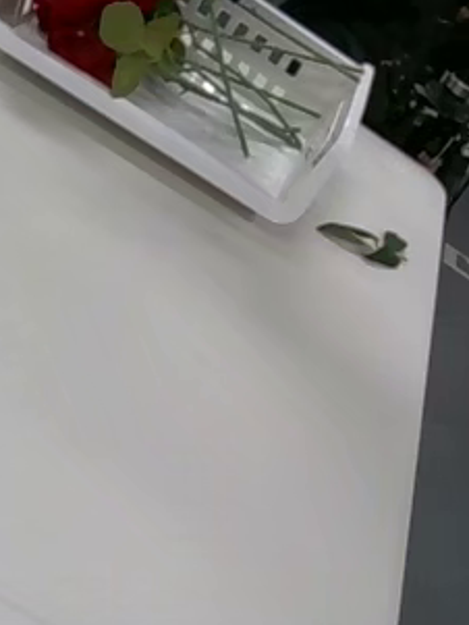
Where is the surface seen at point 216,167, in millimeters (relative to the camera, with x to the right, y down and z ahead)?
(-16, -138, 775)

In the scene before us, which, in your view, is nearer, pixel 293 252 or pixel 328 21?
pixel 293 252

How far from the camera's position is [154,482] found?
53.0cm

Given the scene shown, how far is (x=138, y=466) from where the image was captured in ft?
1.747

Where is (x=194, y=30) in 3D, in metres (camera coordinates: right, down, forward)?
(-0.047, -0.331, 0.951)

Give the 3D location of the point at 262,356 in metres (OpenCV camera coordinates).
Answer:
(0.024, 0.036, 0.675)

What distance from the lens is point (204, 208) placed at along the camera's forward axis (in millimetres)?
787

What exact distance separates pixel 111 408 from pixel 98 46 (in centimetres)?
38.5

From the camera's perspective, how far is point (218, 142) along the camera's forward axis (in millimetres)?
870

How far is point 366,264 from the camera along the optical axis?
874mm

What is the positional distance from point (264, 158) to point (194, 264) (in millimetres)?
233

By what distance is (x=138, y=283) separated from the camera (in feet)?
2.168

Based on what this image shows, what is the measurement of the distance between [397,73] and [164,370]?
28.33 inches

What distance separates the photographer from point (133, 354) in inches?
23.65

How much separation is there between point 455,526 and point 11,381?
153.4 centimetres

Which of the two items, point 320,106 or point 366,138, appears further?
point 366,138

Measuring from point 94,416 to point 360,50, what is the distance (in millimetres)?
827

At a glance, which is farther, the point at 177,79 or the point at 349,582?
the point at 177,79

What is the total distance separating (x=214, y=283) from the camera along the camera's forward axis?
0.713m

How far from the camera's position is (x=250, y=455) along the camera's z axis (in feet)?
1.929

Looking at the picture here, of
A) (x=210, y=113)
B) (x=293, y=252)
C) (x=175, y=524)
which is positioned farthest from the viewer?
(x=210, y=113)

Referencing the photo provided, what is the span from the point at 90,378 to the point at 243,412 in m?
0.122

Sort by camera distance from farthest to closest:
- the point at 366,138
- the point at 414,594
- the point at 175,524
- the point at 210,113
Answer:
1. the point at 414,594
2. the point at 366,138
3. the point at 210,113
4. the point at 175,524
